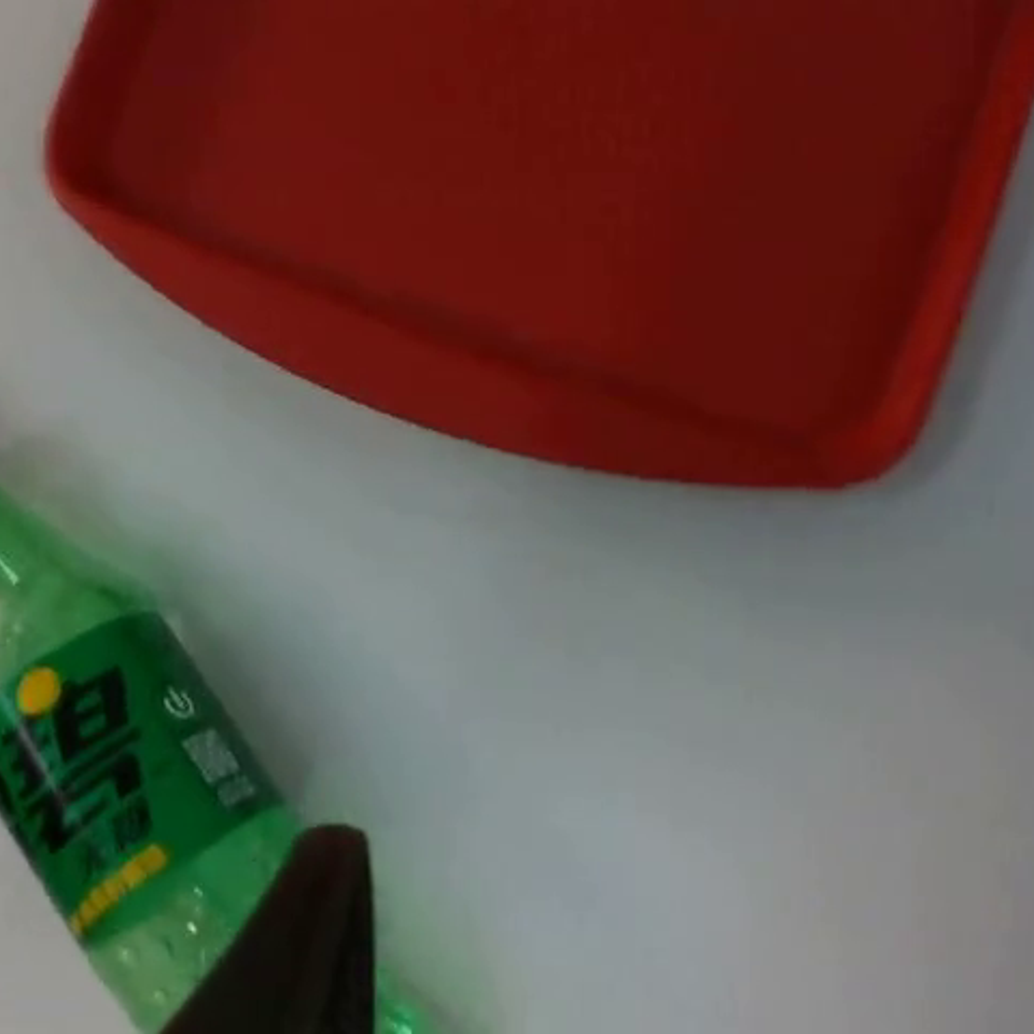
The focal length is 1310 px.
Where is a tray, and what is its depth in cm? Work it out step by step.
Location: (559, 218)
Edge pixels: (102, 244), (985, 244)
Size in the image = 985 − 102 = 883 px
True size ≈ 23.8 cm
Depth = focal length × true size ÷ size in the image = 1310 × 23.8 ÷ 883 = 35.3 cm
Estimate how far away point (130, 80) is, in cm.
39.2
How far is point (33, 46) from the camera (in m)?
0.405
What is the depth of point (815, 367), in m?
0.350
